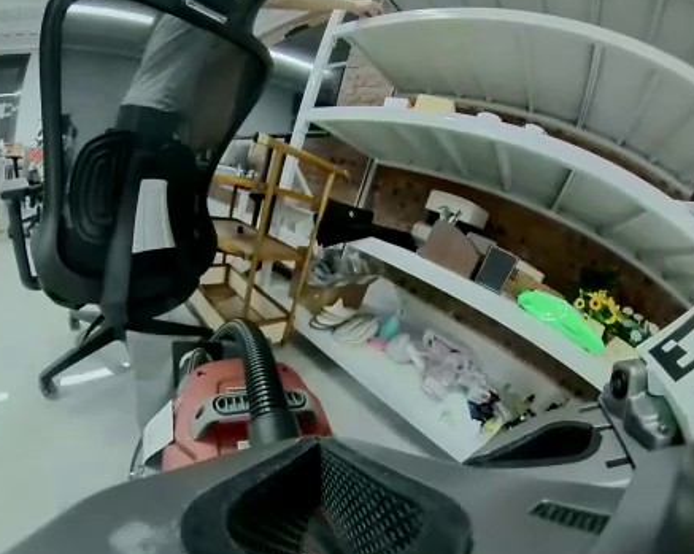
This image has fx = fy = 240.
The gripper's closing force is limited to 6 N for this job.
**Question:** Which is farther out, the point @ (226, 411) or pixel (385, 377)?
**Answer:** pixel (385, 377)

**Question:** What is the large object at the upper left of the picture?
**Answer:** It is an office chair with a mesh back.

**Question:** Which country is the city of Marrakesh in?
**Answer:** Morocco

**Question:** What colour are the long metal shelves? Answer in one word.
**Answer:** White

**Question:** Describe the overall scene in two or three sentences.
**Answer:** This is an indoor room with a pale, shiny floor, seen at a tilt through a wide-angle camera. Furniture and a machine with a ribbed hose stand on the left, and long shelves holding assorted items run along a brick wall on the right. Parts of the gripper or robot fill the bottom of the view.

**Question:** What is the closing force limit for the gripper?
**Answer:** 6 N

